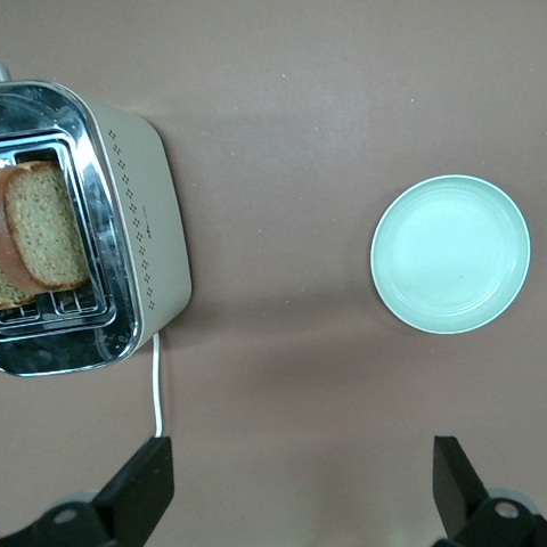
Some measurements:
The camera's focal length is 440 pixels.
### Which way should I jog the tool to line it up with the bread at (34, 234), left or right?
Left.

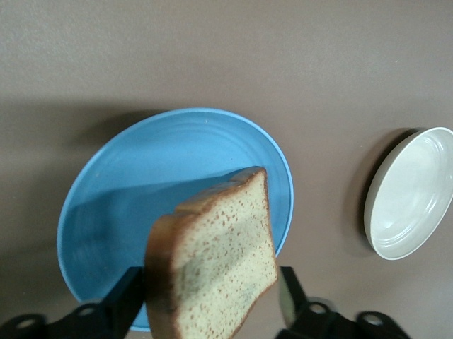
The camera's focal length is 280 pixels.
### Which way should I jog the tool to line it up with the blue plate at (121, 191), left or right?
Left.

